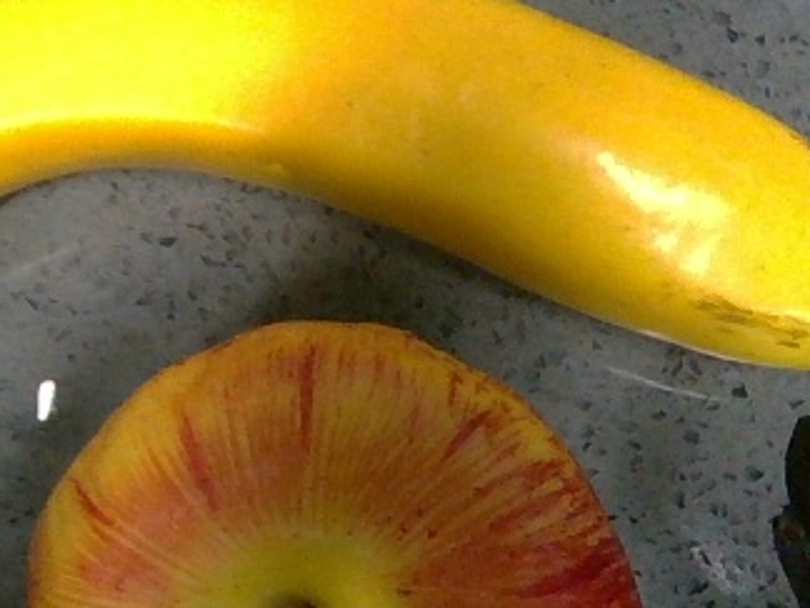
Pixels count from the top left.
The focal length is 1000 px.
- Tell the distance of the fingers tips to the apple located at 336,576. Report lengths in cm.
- 1.4 cm
